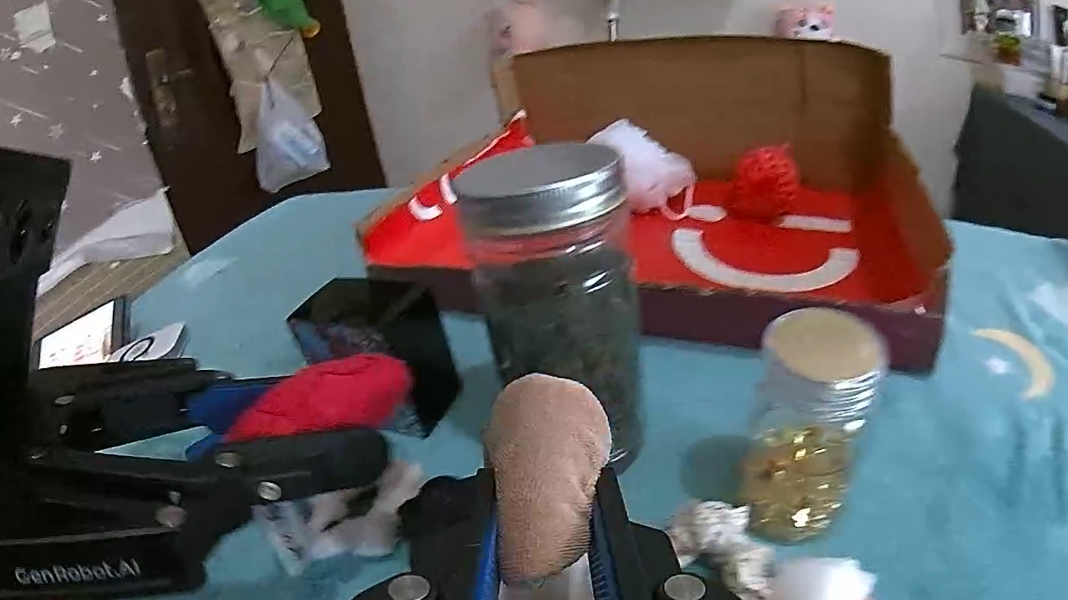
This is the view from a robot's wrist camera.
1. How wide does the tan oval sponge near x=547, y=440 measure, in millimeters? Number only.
23
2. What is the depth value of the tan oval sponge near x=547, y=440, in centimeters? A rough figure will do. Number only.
11
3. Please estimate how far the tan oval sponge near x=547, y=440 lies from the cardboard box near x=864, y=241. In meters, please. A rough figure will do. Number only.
0.34
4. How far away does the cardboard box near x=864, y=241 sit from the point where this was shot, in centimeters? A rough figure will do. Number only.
34
